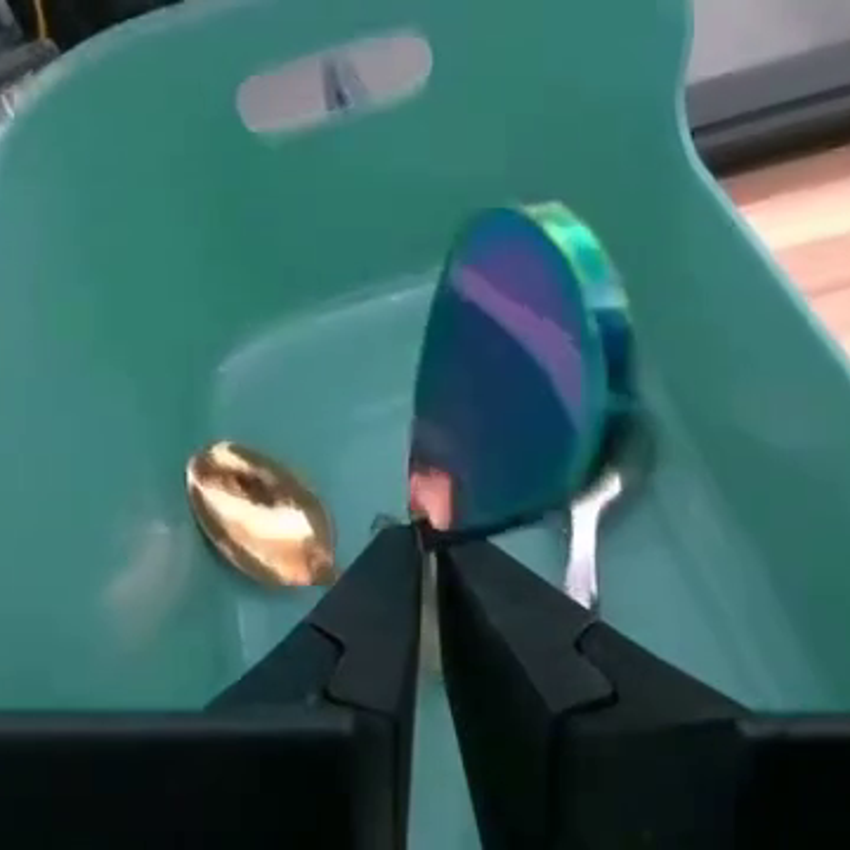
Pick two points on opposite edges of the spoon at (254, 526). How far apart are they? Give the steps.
Actual size ≈ 3.3 cm
Edge pixels: (223, 558), (298, 483)
Apparent size = √((298 - 223)² + (558 - 483)²) = 106 px
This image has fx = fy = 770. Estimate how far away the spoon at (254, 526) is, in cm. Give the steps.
Distance from the camera = focal length × actual size / apparent size = 770 × 3.3 / 106 = 24.0 cm
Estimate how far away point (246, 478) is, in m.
0.235
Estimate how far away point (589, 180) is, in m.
0.252
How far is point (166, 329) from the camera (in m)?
0.254
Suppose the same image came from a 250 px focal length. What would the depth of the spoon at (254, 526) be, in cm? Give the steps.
Distance from the camera = focal length × actual size / apparent size = 250 × 3.3 / 106 = 7.8 cm
